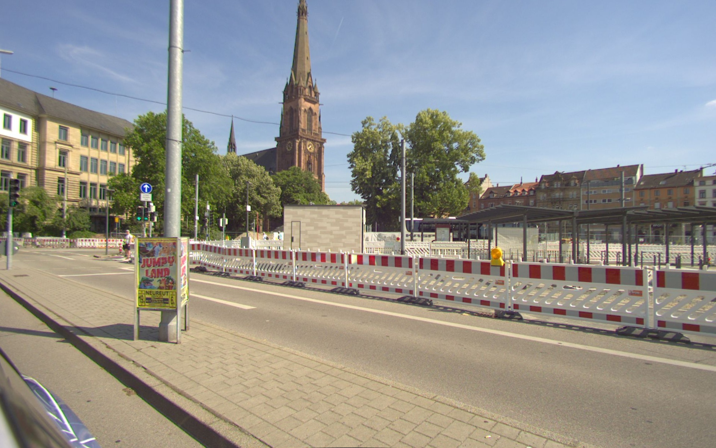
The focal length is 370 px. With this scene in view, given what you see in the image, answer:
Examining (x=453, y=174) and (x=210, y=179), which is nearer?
(x=453, y=174)

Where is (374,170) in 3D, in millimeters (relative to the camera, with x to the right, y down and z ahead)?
(3492, -7931, 58185)

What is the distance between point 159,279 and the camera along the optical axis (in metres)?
13.1

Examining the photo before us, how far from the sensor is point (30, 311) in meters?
6.99

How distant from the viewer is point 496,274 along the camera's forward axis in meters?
7.39

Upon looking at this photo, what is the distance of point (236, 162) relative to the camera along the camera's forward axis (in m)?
68.1

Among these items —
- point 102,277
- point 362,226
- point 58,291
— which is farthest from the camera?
point 362,226

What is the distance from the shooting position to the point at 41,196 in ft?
170

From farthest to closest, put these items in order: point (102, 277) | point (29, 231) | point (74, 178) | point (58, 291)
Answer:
1. point (74, 178)
2. point (29, 231)
3. point (102, 277)
4. point (58, 291)

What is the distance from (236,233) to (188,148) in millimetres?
19207

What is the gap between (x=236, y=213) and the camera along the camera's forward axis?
67127 millimetres

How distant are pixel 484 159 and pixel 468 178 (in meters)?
3.73

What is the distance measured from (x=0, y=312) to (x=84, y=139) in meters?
71.4

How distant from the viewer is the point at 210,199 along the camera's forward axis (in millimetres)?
58723

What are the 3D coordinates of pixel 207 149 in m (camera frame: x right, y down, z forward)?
(-24.14, -11.89, 62.01)

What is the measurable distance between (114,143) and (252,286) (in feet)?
241

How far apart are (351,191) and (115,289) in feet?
162

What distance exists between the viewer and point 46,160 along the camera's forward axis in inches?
2280

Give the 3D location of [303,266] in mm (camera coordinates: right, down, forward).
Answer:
(-2263, 1959, 17290)

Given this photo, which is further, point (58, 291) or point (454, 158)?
point (454, 158)

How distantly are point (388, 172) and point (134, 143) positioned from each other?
38174 mm

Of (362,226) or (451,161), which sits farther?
(451,161)

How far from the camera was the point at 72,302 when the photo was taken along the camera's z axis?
24.0ft
